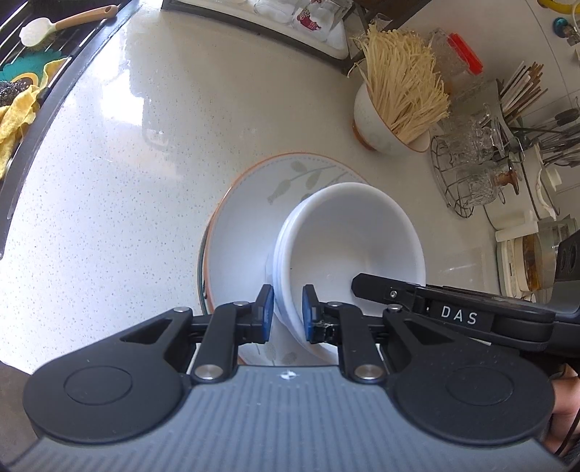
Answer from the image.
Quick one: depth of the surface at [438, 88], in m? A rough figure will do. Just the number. 0.29
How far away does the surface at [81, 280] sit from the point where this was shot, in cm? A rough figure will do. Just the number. 16
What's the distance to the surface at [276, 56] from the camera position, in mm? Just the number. 307
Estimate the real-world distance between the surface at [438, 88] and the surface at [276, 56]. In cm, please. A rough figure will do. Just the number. 22
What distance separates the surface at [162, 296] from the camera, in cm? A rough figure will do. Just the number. 19
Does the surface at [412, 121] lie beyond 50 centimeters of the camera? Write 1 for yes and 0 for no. 0
